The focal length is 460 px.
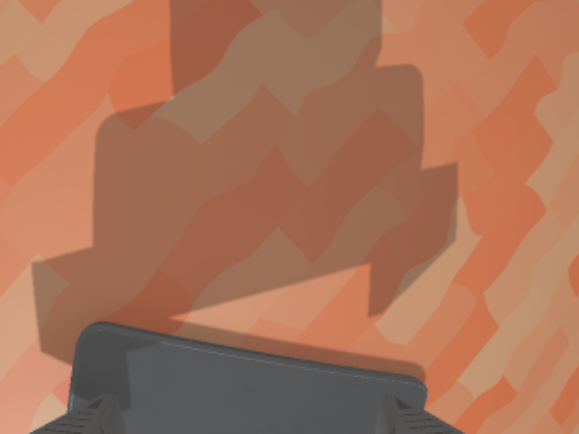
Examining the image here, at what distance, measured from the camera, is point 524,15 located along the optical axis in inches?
8.44

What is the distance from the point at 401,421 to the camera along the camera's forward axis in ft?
0.432

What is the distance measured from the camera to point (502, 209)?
0.212m

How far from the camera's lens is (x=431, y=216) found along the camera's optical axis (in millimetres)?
200

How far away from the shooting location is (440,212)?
201 mm

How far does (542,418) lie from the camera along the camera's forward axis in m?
0.231

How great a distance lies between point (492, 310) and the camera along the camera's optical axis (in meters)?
0.213

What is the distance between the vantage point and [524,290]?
0.219 metres

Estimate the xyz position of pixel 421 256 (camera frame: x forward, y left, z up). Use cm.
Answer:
(19.9, -5.9, -1.7)

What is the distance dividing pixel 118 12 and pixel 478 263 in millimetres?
193

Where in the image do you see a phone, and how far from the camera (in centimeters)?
[238, 423], 16.9 centimeters

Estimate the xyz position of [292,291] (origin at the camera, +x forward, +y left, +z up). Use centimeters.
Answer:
(18.2, -0.1, -3.0)

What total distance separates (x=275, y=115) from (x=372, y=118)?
0.042 metres
